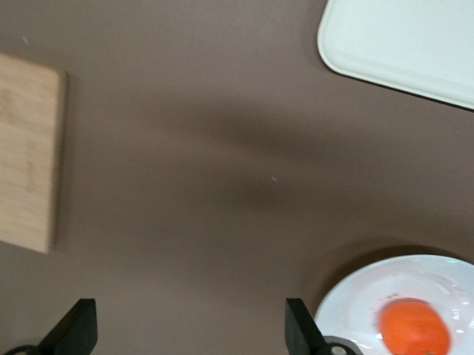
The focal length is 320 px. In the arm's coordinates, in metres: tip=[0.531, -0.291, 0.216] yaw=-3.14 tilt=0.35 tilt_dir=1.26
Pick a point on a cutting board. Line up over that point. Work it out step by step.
Cutting board: at (4, 101)
Spot straight below the gripper: (223, 158)
Error right in the picture ≈ -0.244 m
Error up in the picture ≈ 0.067 m
Picture right, in the arm's axes = (cos(yaw), sin(yaw)) = (cos(-3.14), sin(-3.14)) = (-1.000, -0.002)
Picture up, in the arm's axes = (-sin(yaw), cos(yaw)) = (0.002, -1.000)
Move = error right * picture right + error up * picture up = -0.244 * (-1.000, -0.002) + 0.067 * (0.002, -1.000) = (0.244, -0.067) m
New position = tip + move = (0.531, -0.291) + (0.244, -0.067) = (0.775, -0.358) m
Distance to move = sqrt(0.244^2 + (-0.067)^2) = 0.253 m
Lined up already (within 0.02 m)? 0.253 >= 0.02, so no
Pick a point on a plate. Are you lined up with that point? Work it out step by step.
Plate: at (438, 280)
Spot straight below the gripper: (223, 158)
Error right in the picture ≈ 0.255 m
Error up in the picture ≈ -0.138 m
Picture right, in the arm's axes = (cos(yaw), sin(yaw)) = (cos(-3.14), sin(-3.14)) = (-1.000, -0.002)
Picture up, in the arm's axes = (-sin(yaw), cos(yaw)) = (0.002, -1.000)
Move = error right * picture right + error up * picture up = 0.255 * (-1.000, -0.002) + (-0.138) * (0.002, -1.000) = (-0.255, 0.137) m
New position = tip + move = (0.531, -0.291) + (-0.255, 0.137) = (0.276, -0.154) m
Distance to move = sqrt((-0.255)^2 + 0.137^2) = 0.289 m
Lined up (within 0.02 m)? 0.289 >= 0.02, so no
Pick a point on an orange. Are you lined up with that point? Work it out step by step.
Orange: at (414, 331)
Spot straight below the gripper: (223, 158)
Error right in the picture ≈ 0.228 m
Error up in the picture ≈ -0.193 m
Picture right, in the arm's axes = (cos(yaw), sin(yaw)) = (cos(-3.14), sin(-3.14)) = (-1.000, -0.002)
Picture up, in the arm's axes = (-sin(yaw), cos(yaw)) = (0.002, -1.000)
Move = error right * picture right + error up * picture up = 0.228 * (-1.000, -0.002) + (-0.193) * (0.002, -1.000) = (-0.228, 0.193) m
New position = tip + move = (0.531, -0.291) + (-0.228, 0.193) = (0.303, -0.098) m
Distance to move = sqrt((-0.228)^2 + 0.193^2) = 0.299 m
Lined up (within 0.02 m)? 0.299 >= 0.02, so no
